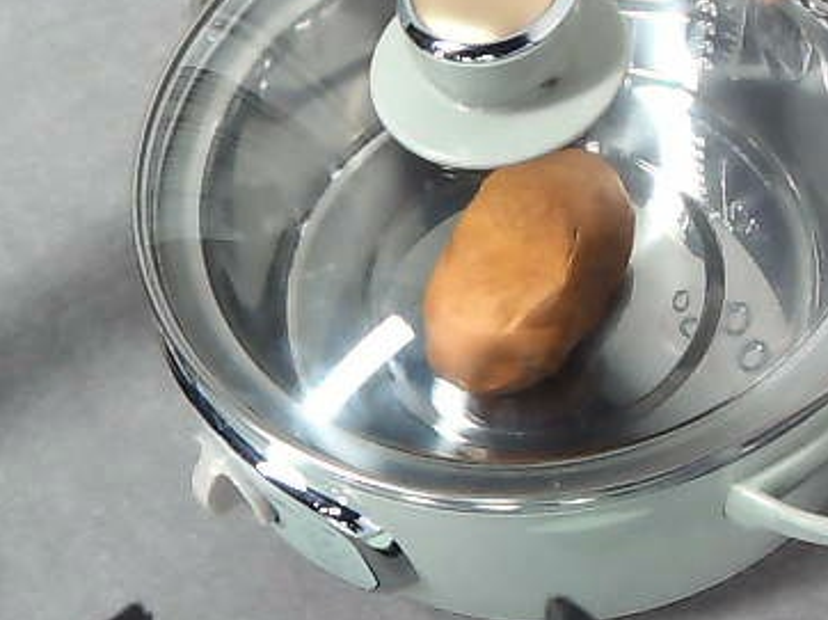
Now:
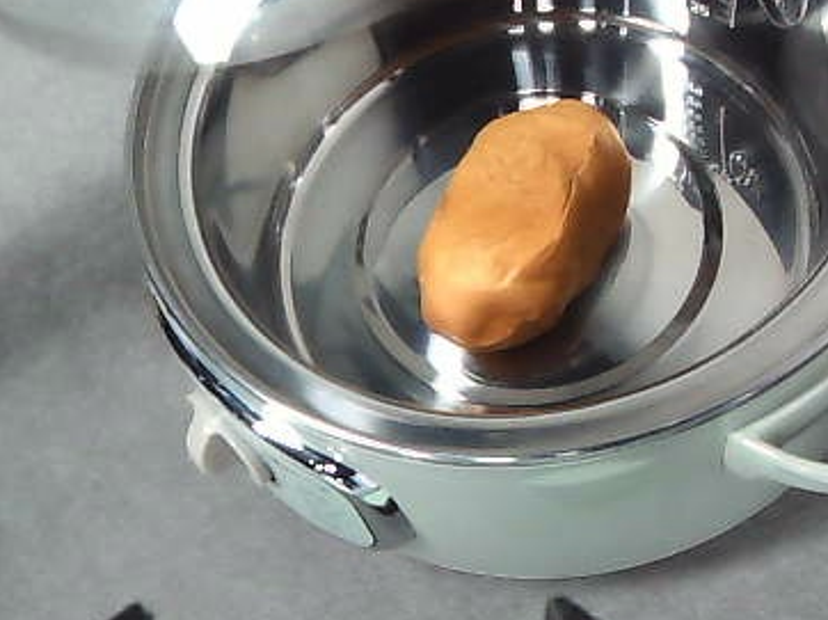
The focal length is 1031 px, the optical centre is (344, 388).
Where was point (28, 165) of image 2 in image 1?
[39, 202]
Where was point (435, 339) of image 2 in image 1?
[439, 383]
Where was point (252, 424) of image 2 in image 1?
[257, 464]
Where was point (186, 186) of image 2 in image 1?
[194, 226]
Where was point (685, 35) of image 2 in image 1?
[688, 87]
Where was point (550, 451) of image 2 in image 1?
[551, 498]
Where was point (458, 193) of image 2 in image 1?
[464, 239]
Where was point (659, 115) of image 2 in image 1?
[662, 165]
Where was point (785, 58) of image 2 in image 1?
[788, 112]
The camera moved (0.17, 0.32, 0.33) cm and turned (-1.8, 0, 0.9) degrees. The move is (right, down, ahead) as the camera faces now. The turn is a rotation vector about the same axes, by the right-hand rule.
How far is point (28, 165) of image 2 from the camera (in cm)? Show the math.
In image 1: (39, 202)
Lens distortion: small
Without the rotation = (39, 202) rotated by (1.8, 0, -0.9) degrees = (34, 173)
Disparity in y = 173 - 165 = 8 px, too small to triangulate
Depth ~ 52.1 cm
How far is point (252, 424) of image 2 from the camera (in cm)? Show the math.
In image 1: (257, 464)
Lens distortion: small
Without the rotation = (257, 464) rotated by (1.8, 0, -0.9) degrees = (258, 433)
Disparity in y = 433 - 424 = 9 px, too small to triangulate
Depth ~ 30.2 cm
